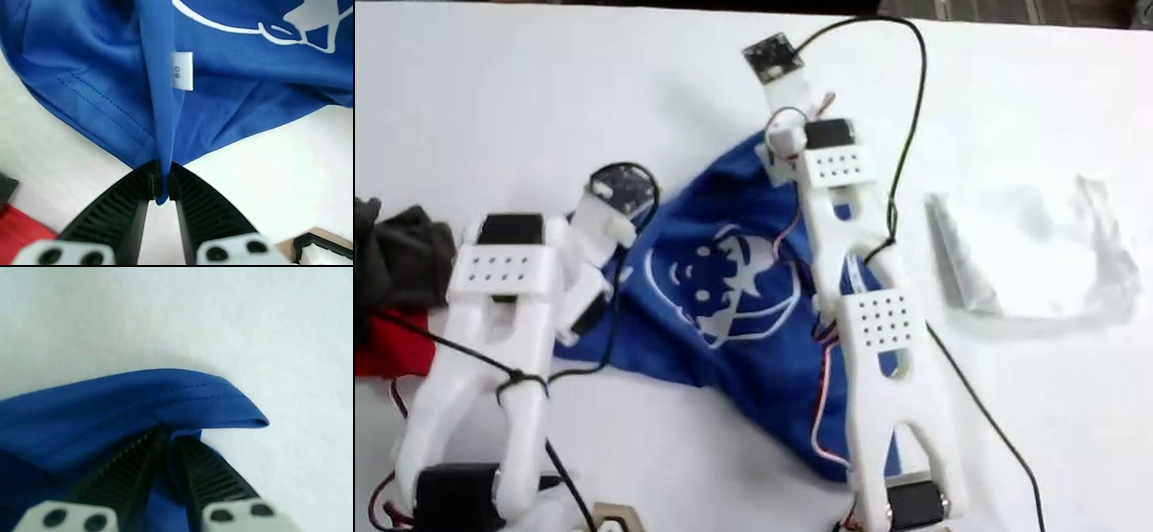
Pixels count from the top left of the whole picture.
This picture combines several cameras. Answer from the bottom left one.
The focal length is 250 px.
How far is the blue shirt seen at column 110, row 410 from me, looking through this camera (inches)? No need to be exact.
5 in.
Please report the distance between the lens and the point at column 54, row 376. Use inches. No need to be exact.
5 in.
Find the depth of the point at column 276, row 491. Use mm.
131 mm.
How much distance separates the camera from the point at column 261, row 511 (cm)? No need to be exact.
8 cm.
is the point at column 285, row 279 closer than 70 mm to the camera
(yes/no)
No.
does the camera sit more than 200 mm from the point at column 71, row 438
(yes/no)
No.
